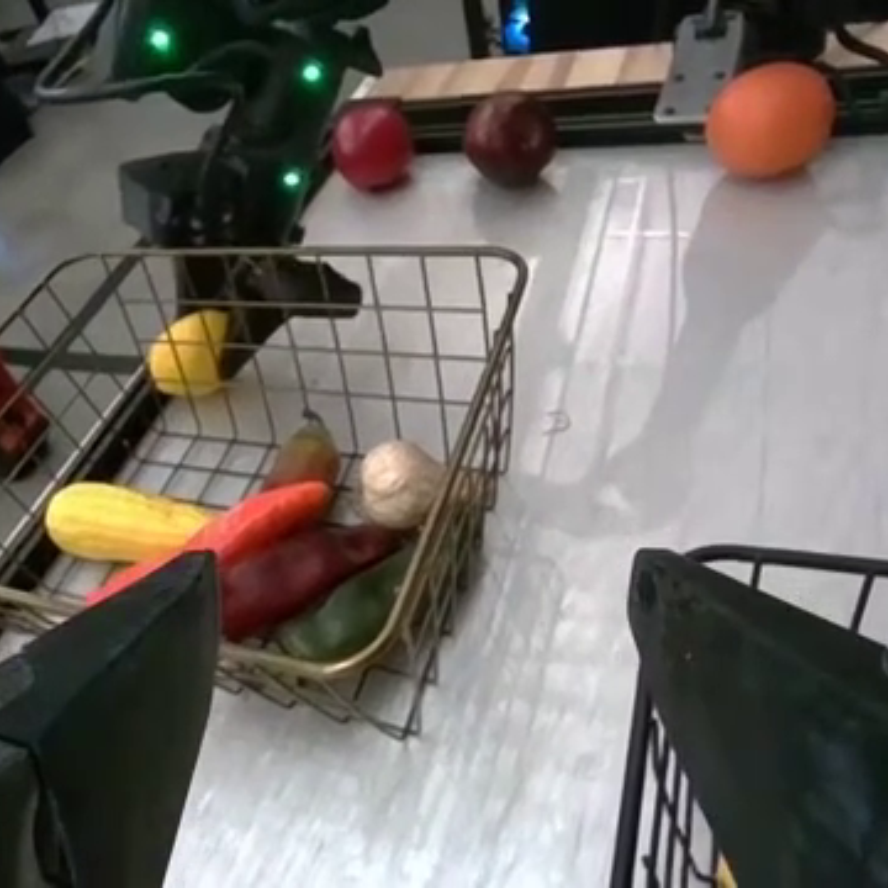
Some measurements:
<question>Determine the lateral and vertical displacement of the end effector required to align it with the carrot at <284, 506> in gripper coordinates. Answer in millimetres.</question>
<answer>left by 43 millimeters, then down by 102 millimeters</answer>
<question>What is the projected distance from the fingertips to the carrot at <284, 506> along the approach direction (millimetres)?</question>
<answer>259 millimeters</answer>
